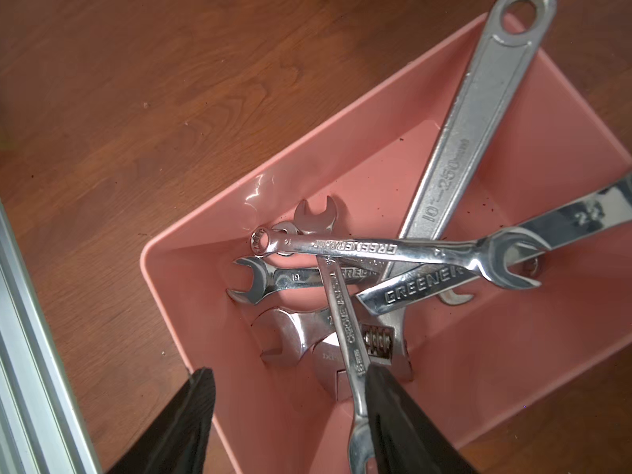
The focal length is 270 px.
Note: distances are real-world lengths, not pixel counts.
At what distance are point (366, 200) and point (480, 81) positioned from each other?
101mm

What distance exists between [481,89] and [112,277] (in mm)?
296

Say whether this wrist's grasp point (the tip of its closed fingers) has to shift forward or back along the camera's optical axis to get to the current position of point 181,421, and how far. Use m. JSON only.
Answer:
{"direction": "back", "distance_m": 0.031}

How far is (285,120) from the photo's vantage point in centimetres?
23.3

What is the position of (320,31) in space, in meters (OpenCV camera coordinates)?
(0.003, -0.173, 0.239)

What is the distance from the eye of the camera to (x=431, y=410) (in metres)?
0.146

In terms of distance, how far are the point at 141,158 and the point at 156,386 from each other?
188 mm

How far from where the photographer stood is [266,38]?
24.0cm

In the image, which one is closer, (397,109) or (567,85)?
(567,85)

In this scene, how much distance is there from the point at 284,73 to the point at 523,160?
0.632ft

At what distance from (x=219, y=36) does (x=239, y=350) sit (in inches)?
10.23

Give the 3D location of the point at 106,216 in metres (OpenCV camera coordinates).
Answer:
(-0.192, -0.017, 0.228)

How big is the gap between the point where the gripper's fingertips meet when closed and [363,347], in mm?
60

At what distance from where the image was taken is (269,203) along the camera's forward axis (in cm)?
18.4

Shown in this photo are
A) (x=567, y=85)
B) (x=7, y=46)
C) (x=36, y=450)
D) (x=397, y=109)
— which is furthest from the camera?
(x=7, y=46)

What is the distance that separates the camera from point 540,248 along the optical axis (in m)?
0.142

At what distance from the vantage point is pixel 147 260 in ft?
0.445

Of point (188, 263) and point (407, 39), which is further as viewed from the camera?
point (407, 39)

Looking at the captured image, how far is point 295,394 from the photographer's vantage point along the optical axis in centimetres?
20.2

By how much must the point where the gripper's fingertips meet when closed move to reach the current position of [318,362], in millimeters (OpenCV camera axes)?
(8, 37, 103)

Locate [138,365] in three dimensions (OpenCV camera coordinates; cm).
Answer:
(-15.1, 10.2, 21.5)

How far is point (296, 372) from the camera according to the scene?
8.05 inches

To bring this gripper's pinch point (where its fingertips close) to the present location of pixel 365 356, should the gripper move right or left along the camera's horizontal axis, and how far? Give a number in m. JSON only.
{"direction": "right", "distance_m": 0.033}

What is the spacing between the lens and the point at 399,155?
22.4cm

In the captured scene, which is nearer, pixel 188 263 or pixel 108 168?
pixel 188 263

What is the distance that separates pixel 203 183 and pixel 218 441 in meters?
0.199

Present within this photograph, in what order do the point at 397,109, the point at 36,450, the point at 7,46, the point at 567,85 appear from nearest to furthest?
the point at 567,85 < the point at 397,109 < the point at 36,450 < the point at 7,46
